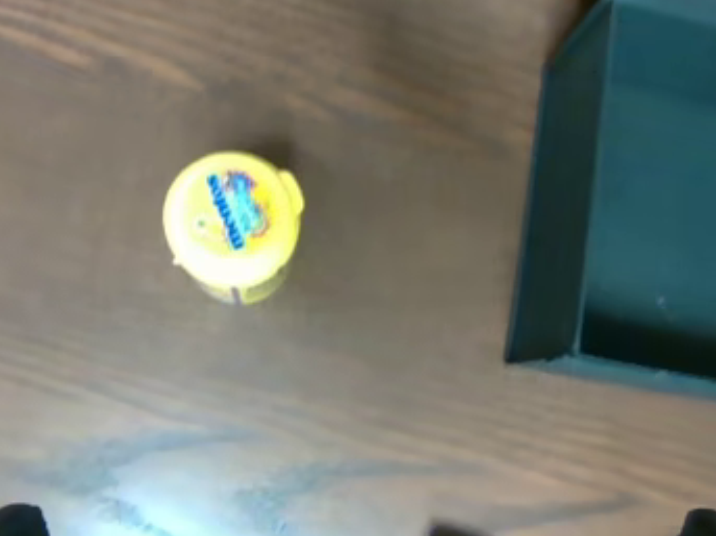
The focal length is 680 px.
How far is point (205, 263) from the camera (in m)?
0.277
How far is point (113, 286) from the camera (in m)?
0.358
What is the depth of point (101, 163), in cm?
36.6
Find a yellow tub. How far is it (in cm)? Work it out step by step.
Location: (232, 199)
Endpoints: (205, 288), (256, 156)
Span in pixels = sqrt((256 - 205)^2 + (288 - 156)^2) = 142 px
Actual span ≈ 5.9 cm
Distance = focal length * actual span / span in pixels = 680 * 5.9 / 142 = 28.3 cm
